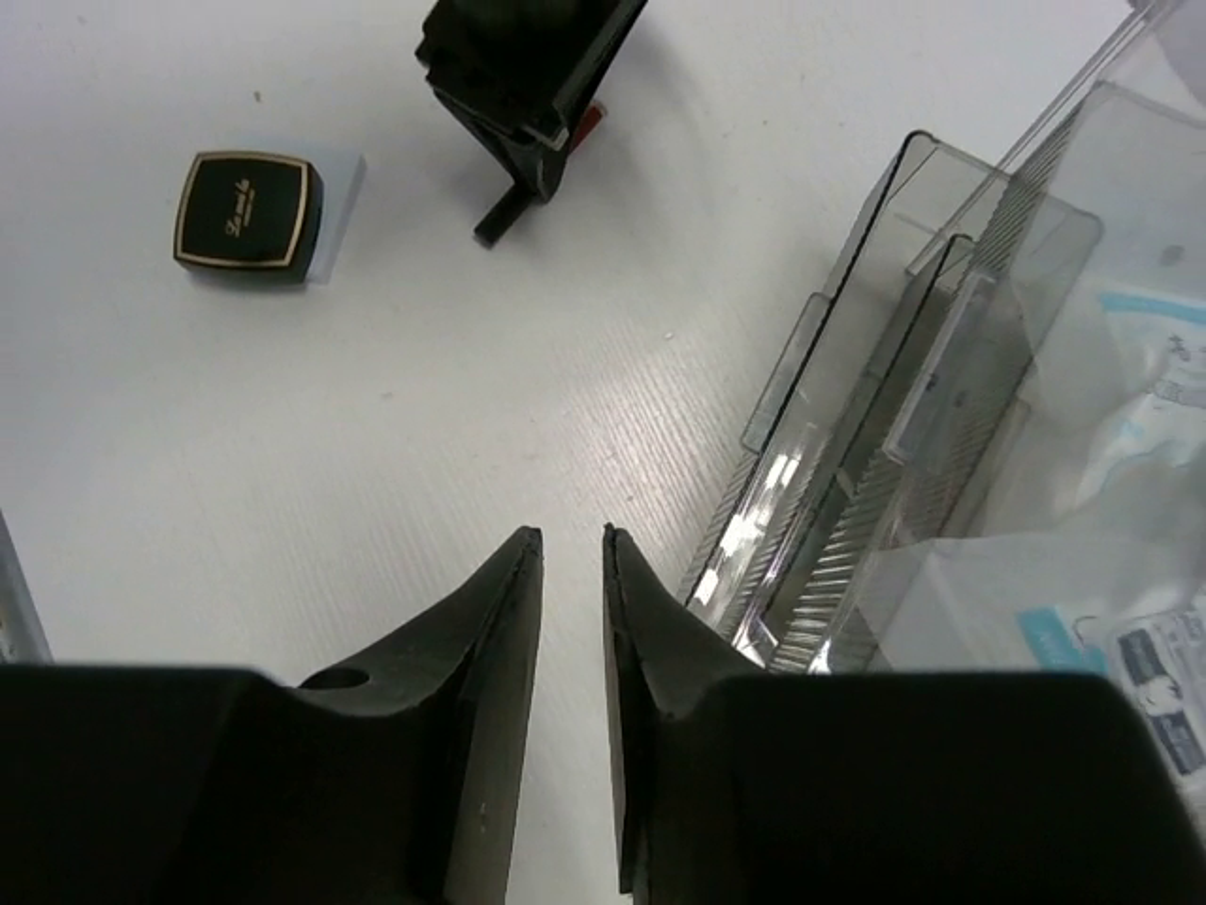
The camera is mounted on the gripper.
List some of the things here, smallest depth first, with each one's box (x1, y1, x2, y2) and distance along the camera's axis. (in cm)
- clear plastic container: [688, 0, 1206, 811]; 23.7 cm
- black plastic stand: [416, 0, 646, 247]; 31.1 cm

